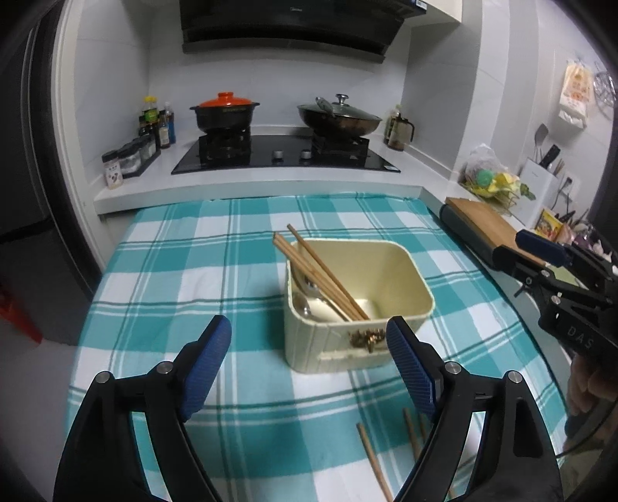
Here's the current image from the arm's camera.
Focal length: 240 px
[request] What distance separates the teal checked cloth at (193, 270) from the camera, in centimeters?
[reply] 39.6 cm.
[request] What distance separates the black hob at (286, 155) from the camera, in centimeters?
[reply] 73.8 cm.
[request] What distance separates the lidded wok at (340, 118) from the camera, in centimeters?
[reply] 66.7 cm.
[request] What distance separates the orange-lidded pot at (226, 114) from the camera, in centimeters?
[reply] 63.5 cm.
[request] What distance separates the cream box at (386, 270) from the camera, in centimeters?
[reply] 33.1 cm.
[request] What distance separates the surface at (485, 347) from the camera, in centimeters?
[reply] 31.5 cm.
